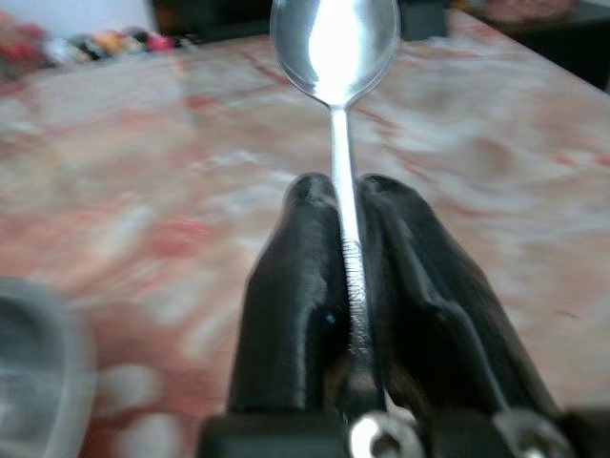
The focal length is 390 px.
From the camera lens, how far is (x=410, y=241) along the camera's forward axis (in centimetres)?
6.7

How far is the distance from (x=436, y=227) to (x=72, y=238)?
25.2 centimetres

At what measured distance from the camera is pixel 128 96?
51.6 centimetres

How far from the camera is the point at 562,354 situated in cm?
14.5

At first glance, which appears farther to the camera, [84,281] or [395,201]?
[84,281]

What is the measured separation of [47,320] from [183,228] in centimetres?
11.2

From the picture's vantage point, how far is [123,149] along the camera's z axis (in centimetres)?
36.6

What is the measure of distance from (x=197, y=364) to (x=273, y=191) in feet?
0.438

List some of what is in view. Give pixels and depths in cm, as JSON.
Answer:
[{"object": "shiny metal spoon bowl", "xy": [335, 40], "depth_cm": 12.0}, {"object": "pink-veined marble counter", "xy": [143, 191], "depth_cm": 29.0}]

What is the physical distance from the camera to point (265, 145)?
12.92 inches

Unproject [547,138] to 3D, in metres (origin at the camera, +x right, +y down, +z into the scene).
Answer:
(0.178, -0.063, 0.280)

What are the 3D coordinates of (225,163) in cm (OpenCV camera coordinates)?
(-6.2, -4.9, 31.1)

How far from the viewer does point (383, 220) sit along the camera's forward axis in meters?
0.074

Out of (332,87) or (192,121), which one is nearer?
(332,87)

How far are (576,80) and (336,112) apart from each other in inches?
14.10

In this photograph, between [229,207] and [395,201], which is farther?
[229,207]

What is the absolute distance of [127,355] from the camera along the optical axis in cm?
17.2

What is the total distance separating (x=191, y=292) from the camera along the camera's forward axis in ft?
0.650
